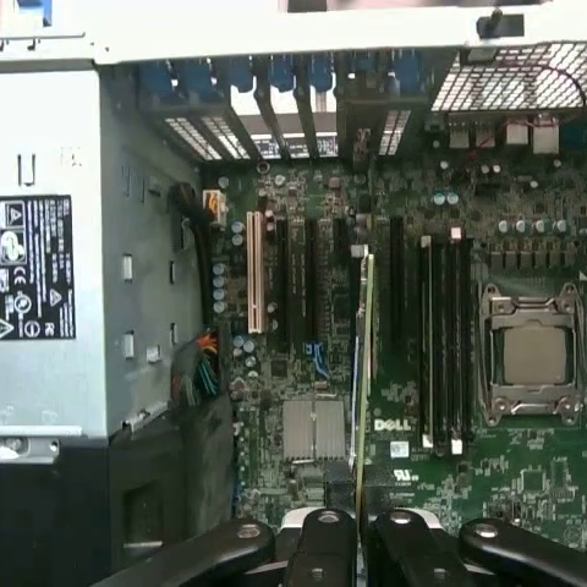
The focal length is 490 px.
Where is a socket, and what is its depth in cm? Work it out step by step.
Location: (535, 355)
Opposite edges: (532, 298), (534, 415)
Size in pixels = sqrt((534 - 532)**2 + (415 - 298)**2) = 117 px
Real size ~ 8.4 cm
Distance = focal length * real size / size in pixels = 490 * 8.4 / 117 = 35.2 cm
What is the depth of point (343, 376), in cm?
35.6
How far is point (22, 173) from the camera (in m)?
0.21
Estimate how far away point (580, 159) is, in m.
0.35
